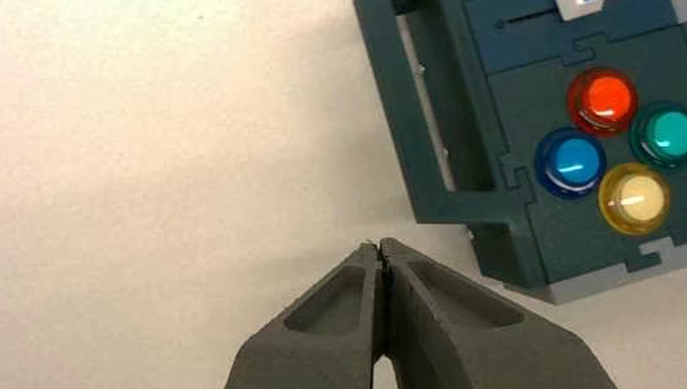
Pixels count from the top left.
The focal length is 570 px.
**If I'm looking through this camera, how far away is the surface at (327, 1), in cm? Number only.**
36.1

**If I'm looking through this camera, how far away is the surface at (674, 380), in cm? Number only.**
35.2

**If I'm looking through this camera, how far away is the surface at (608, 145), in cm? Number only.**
27.2

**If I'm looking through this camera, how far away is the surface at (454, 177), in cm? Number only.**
33.4

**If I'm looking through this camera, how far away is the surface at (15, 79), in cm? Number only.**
35.1

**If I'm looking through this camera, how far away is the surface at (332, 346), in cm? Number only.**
8.5

